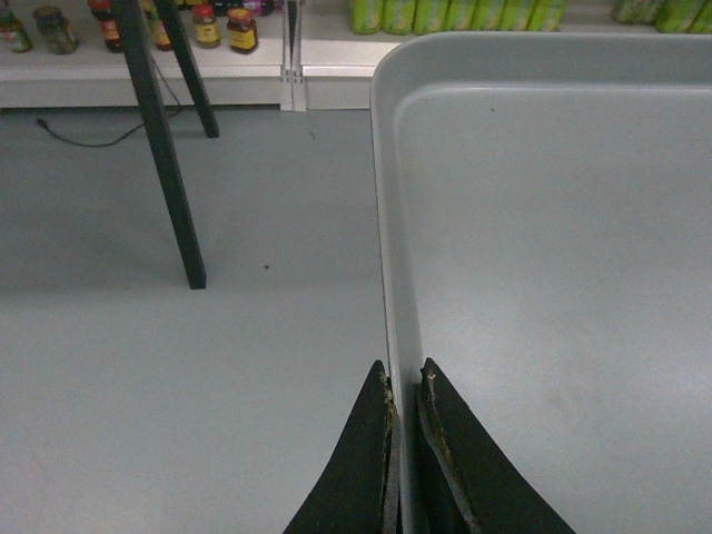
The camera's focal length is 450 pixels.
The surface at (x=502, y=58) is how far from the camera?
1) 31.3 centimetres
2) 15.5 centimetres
2
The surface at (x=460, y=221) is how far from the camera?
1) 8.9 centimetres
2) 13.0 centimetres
2
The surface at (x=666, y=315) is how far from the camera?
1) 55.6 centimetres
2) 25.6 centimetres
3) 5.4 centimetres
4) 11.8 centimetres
4
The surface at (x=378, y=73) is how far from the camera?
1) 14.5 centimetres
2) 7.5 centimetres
1
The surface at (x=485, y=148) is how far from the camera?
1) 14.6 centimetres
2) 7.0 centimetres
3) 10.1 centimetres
1
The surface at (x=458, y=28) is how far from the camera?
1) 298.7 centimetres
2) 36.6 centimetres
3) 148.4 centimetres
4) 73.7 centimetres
3
